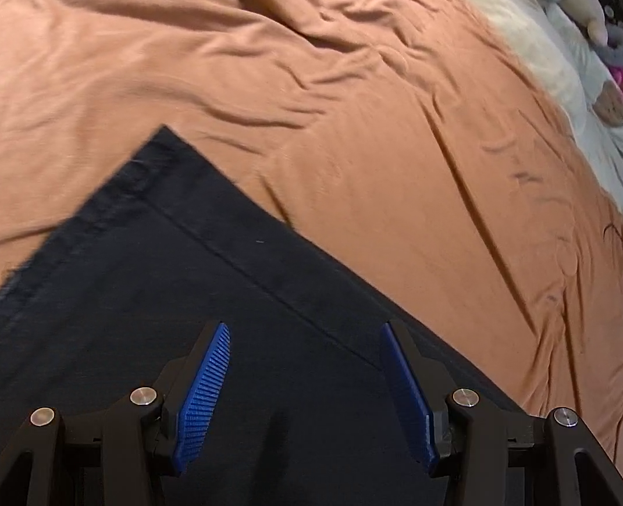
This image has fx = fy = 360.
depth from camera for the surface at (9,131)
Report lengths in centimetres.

16.7

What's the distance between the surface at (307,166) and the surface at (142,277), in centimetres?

15.4

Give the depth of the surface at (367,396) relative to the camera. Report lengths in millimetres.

217

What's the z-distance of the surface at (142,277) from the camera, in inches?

7.0

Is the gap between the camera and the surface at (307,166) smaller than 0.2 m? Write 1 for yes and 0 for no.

0

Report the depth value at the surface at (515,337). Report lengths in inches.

12.9

